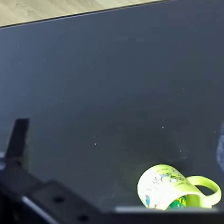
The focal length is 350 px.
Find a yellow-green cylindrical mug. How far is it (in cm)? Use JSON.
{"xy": [159, 187], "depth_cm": 56.7}
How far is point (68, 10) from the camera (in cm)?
129.8
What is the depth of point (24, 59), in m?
0.531
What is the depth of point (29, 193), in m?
0.095
